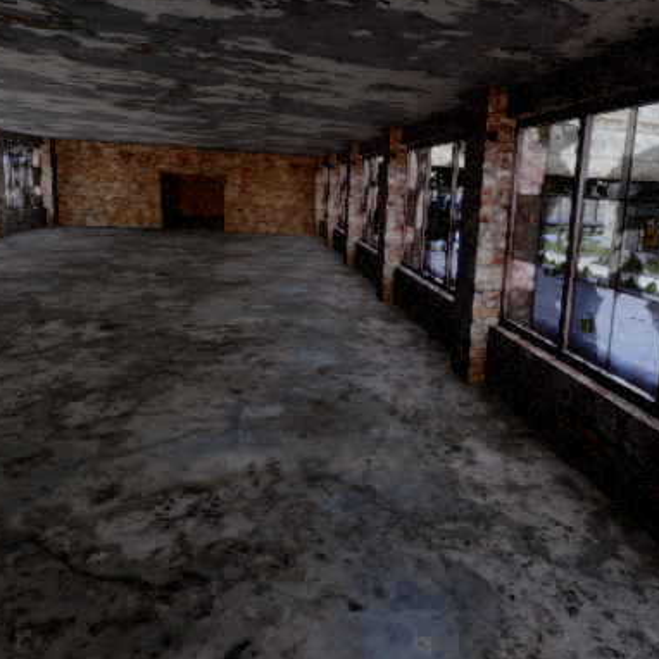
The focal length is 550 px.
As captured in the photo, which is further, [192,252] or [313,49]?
[192,252]

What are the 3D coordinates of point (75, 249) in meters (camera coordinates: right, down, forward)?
(-6.68, -2.27, 16.07)

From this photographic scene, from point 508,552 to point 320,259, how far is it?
1301 cm

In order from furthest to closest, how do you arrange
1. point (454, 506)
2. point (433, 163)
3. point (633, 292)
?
point (433, 163), point (633, 292), point (454, 506)

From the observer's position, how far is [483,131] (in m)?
5.42

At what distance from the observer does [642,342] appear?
12358mm

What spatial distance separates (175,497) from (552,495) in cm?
261

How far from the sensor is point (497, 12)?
3053 mm

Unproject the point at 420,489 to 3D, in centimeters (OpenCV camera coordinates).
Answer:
(68, 113, 404)

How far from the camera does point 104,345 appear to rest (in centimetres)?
739

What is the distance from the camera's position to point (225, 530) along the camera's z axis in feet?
12.0

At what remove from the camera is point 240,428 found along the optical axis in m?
5.05

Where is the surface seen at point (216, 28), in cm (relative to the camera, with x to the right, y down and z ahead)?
(-81, -223, 406)

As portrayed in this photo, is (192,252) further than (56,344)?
Yes

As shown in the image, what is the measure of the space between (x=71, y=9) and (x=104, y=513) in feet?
11.1

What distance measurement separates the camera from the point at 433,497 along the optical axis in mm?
3924

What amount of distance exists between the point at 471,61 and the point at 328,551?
150 inches

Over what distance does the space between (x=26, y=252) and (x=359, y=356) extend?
11.4 metres

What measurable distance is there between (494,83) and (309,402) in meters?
3.64

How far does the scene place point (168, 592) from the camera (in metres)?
3.16

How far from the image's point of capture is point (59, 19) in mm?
4259

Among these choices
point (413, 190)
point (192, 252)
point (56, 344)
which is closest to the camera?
point (56, 344)

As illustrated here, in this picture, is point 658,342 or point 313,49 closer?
point 313,49
